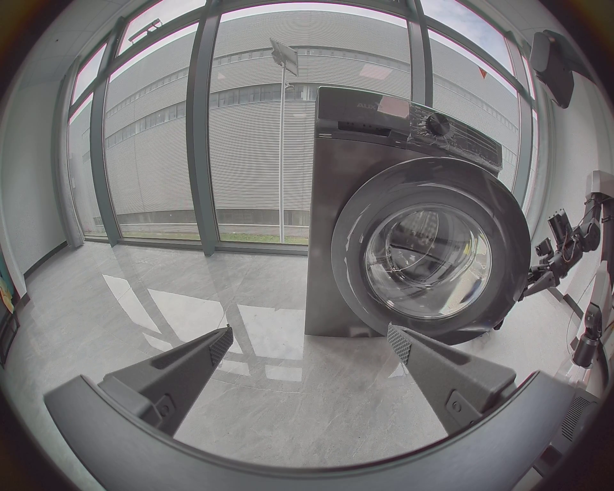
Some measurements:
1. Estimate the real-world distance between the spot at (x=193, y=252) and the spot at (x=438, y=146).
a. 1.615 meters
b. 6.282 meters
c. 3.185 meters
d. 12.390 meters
a. 1.615 meters
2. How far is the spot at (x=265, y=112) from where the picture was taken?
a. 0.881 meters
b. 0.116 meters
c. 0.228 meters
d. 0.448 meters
a. 0.881 meters
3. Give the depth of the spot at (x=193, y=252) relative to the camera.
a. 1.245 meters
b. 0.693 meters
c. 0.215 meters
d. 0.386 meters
a. 1.245 meters
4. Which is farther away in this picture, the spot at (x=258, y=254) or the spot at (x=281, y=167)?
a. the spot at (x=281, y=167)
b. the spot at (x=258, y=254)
b. the spot at (x=258, y=254)
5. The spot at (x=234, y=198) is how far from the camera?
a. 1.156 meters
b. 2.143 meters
a. 1.156 meters
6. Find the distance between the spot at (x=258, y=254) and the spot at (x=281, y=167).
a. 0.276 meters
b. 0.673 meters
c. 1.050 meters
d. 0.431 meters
b. 0.673 meters
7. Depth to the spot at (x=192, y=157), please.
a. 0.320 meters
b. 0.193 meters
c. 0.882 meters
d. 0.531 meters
c. 0.882 meters
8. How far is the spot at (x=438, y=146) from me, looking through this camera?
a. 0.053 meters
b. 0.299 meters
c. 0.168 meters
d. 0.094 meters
b. 0.299 meters
